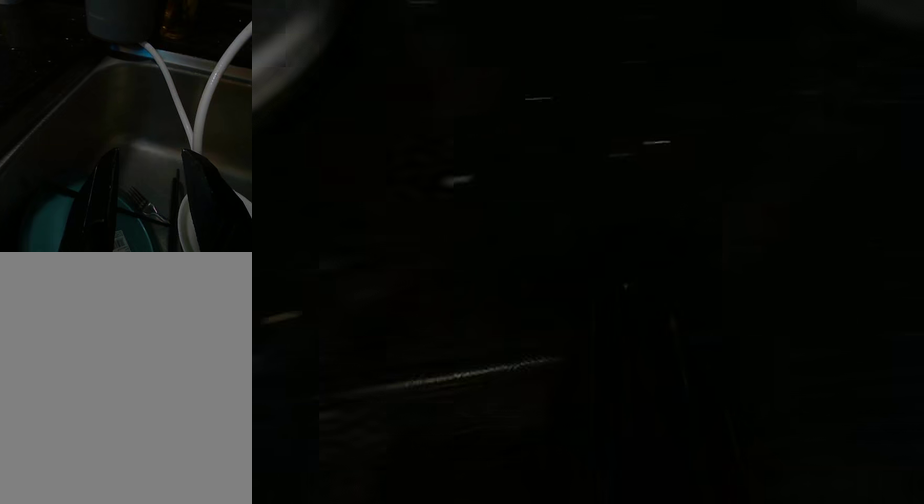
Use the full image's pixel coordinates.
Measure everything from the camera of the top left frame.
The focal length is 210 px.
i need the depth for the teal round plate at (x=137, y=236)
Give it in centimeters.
29.3 centimeters
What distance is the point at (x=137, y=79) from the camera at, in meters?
0.360 meters
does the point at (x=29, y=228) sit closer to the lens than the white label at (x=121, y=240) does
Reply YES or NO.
YES
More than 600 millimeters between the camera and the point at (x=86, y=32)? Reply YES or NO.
NO
